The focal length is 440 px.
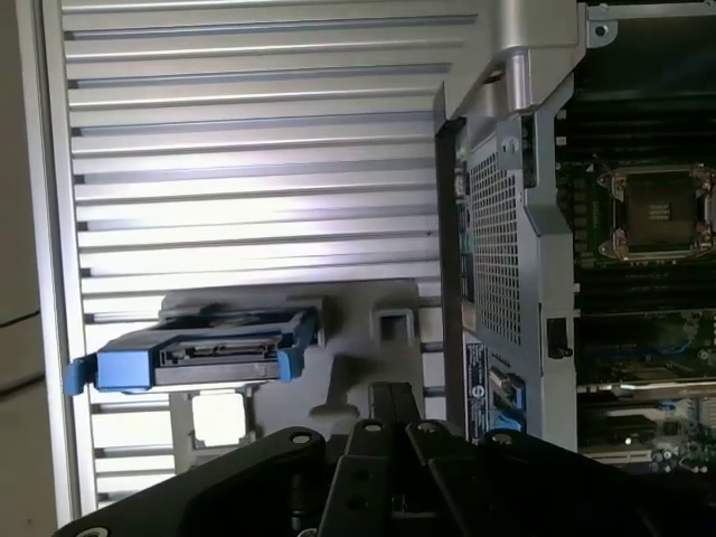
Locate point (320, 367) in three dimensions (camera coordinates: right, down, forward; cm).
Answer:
(-3.3, 8.0, 37.7)

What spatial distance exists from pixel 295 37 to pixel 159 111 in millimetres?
131

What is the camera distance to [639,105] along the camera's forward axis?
35.2cm

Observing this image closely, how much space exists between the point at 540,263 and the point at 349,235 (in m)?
0.19

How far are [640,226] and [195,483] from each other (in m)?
0.38

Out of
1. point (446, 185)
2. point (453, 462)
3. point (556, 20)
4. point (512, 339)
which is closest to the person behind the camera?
point (453, 462)

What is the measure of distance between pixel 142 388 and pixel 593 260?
0.34m

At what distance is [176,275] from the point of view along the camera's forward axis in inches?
14.87

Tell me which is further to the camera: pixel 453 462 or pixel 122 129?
pixel 122 129

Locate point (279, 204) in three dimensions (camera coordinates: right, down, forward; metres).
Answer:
(-0.068, -0.059, 0.375)

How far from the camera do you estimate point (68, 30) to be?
36.9 centimetres

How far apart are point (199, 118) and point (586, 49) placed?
0.29m

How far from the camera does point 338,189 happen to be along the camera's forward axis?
0.38 m

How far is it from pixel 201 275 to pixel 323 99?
18.2 cm

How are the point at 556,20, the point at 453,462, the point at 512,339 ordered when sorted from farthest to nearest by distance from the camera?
the point at 512,339 > the point at 556,20 > the point at 453,462

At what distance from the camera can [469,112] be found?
299 mm

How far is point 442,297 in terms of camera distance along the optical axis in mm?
371

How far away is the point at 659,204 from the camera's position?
35.7cm

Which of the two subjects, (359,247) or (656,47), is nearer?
(656,47)

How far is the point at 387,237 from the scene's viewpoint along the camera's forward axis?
0.38 metres

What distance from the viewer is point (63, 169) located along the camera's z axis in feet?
1.22

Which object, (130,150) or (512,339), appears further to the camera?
(130,150)

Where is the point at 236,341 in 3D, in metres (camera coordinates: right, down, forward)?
(-0.065, 0.036, 0.235)
